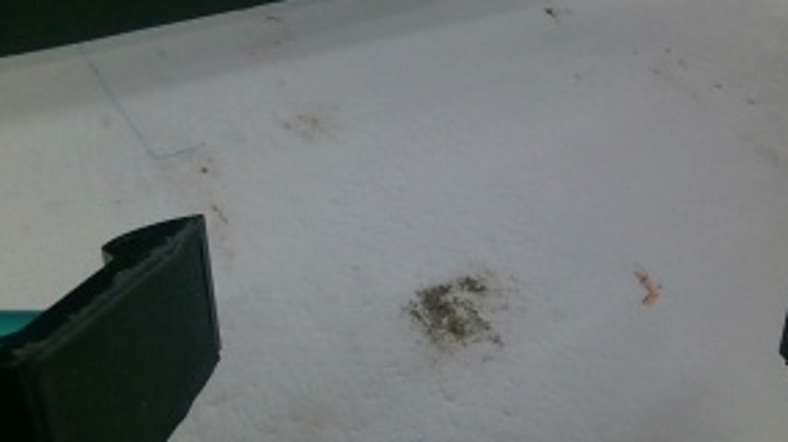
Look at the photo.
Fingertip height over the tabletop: 4 cm
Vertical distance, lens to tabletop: 12 cm
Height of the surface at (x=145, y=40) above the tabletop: 0 cm
